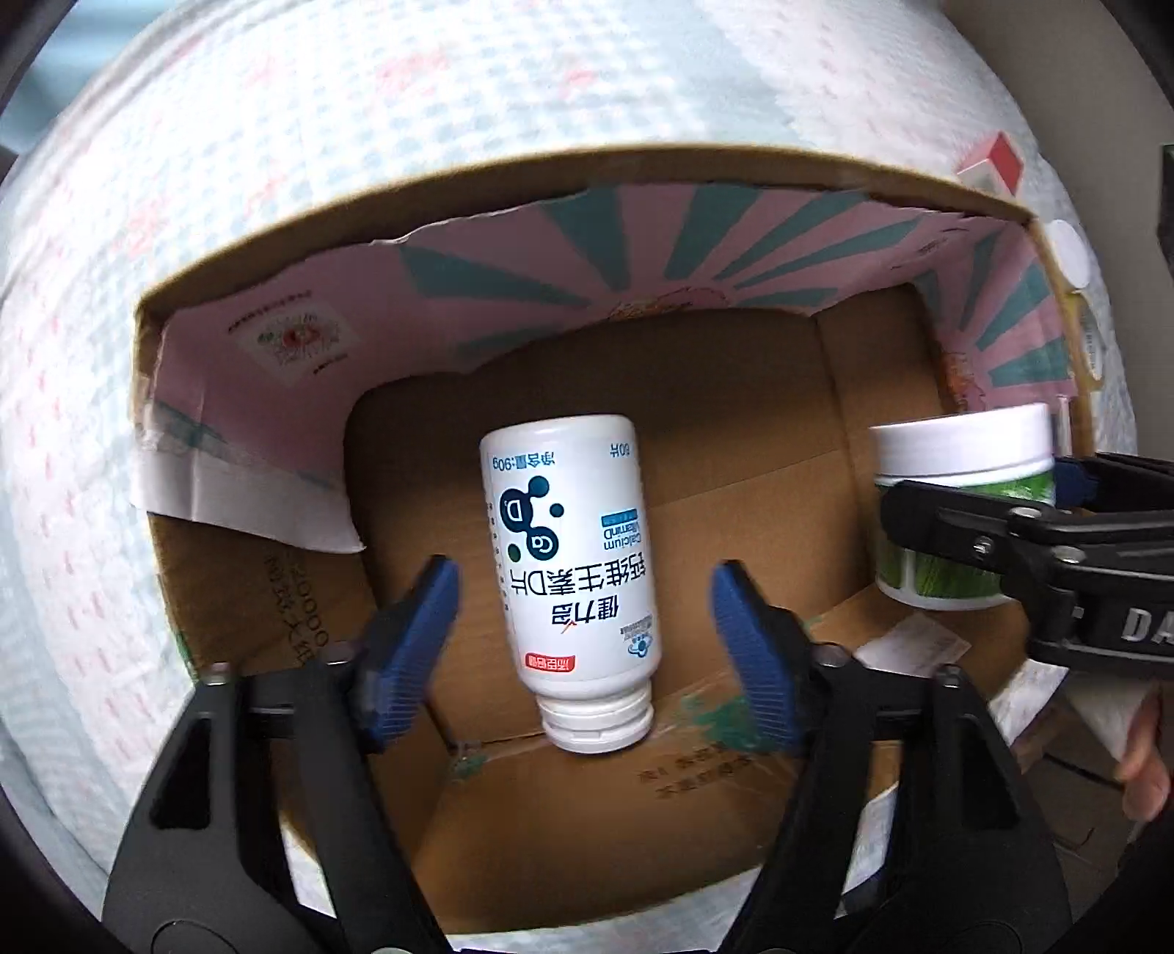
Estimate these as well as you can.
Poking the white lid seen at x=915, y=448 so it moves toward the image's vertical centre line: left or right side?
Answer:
right
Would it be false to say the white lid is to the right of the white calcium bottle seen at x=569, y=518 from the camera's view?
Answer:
no
